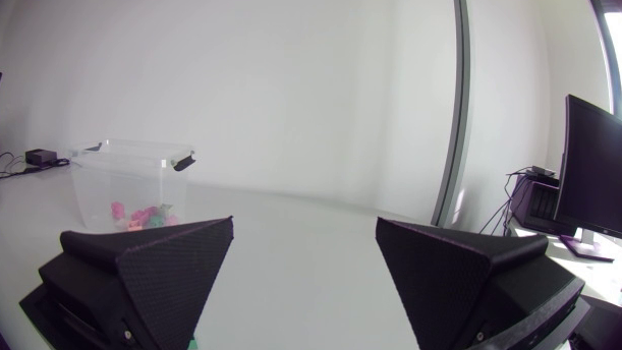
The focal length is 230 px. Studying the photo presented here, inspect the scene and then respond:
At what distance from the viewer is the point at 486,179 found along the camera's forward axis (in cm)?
96.2

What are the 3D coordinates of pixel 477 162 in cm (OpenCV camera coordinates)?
(82.4, -5.2, 92.7)

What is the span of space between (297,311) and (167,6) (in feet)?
3.437

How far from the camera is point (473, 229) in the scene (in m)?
1.030

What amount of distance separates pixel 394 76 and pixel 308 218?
602 millimetres

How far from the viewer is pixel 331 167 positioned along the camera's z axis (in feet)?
2.720

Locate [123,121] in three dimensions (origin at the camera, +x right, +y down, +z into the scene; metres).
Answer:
(-0.737, -0.201, 0.673)

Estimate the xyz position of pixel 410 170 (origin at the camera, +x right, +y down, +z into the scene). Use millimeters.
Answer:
(403, -16, 877)

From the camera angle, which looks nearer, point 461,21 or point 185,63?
point 461,21

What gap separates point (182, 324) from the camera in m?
0.063

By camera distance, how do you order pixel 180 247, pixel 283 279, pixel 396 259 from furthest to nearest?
pixel 283 279 → pixel 396 259 → pixel 180 247

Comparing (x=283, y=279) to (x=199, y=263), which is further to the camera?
(x=283, y=279)

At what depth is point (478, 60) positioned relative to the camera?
80.5cm

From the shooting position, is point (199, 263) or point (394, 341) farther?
point (394, 341)

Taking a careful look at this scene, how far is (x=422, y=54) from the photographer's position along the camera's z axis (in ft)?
2.525

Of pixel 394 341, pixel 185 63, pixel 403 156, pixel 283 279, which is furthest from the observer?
pixel 403 156

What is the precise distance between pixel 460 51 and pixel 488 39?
0.590 meters

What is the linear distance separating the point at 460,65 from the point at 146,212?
911mm

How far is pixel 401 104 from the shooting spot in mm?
807

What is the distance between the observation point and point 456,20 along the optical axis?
527 millimetres

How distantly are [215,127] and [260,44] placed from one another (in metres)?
0.330

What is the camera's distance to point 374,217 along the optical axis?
69.2cm

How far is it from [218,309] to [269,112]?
2.074 feet
